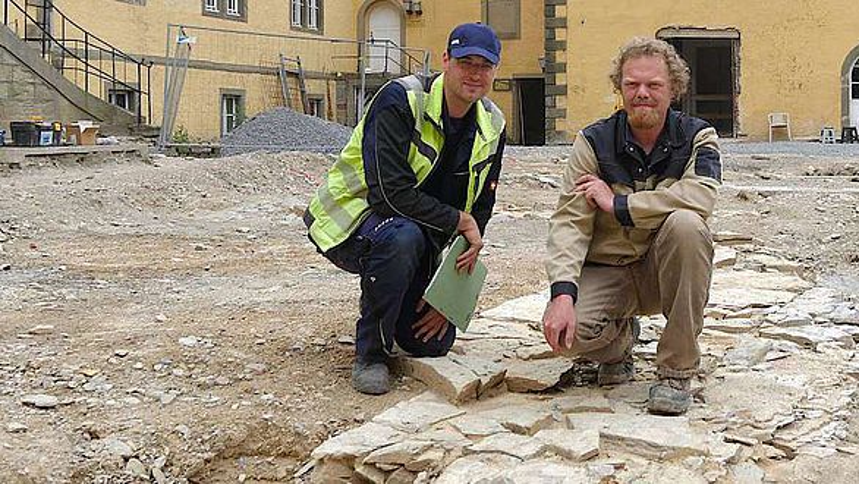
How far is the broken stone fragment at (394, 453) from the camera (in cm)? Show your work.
Opposite edges: (368, 463), (434, 442)
True size ≈ 20.5 cm
Apparent size = sqrt((434 - 368)^2 + (463 - 442)^2) = 69 px
Focal length ≈ 1170 px
Depth = focal length * true size / apparent size = 1170 * 20.5 / 69 = 347.6 cm
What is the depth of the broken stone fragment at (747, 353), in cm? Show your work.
Opposite edges: (722, 361), (772, 342)
True size ≈ 21.0 cm
Apparent size = sqrt((772 - 722)^2 + (361 - 342)^2) = 53 px
Depth = focal length * true size / apparent size = 1170 * 21.0 / 53 = 463.6 cm
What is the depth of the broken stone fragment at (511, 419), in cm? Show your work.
Opposite edges: (480, 414), (552, 415)
True size ≈ 23.4 cm
Apparent size = sqrt((552 - 480)^2 + (415 - 414)^2) = 72 px
Depth = focal length * true size / apparent size = 1170 * 23.4 / 72 = 380.2 cm
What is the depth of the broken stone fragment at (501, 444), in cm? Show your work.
Opposite edges: (477, 441), (545, 450)
True size ≈ 20.5 cm
Apparent size = sqrt((545 - 477)^2 + (450 - 441)^2) = 69 px
Depth = focal length * true size / apparent size = 1170 * 20.5 / 69 = 347.6 cm
